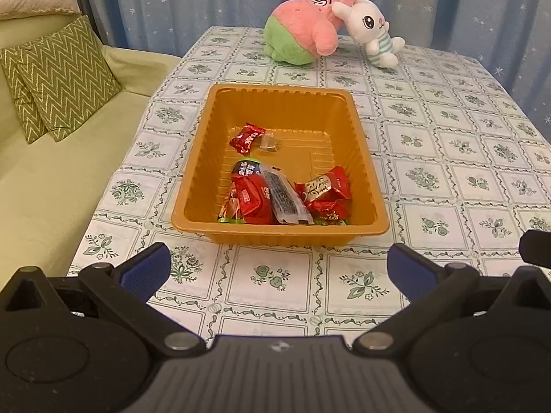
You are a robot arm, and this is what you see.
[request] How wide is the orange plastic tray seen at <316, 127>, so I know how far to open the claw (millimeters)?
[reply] 214
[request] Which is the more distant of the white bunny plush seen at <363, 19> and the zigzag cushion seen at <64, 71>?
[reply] zigzag cushion
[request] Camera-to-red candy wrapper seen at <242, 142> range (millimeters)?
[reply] 476
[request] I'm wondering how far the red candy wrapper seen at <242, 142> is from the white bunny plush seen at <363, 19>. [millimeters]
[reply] 391
